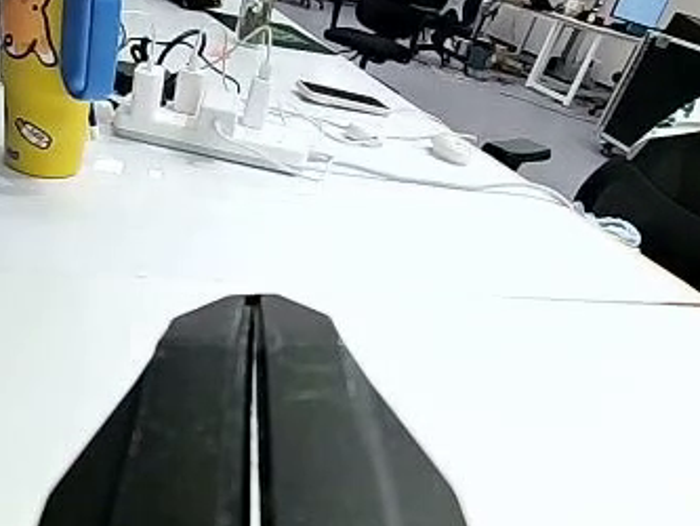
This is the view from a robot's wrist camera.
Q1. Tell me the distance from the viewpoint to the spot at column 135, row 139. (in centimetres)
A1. Maybe 68.6 centimetres.

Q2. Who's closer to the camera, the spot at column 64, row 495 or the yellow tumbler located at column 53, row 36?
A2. The spot at column 64, row 495 is closer to the camera.

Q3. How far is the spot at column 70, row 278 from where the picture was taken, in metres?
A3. The camera is 0.420 metres from the spot at column 70, row 278.

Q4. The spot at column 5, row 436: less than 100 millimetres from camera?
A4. No.

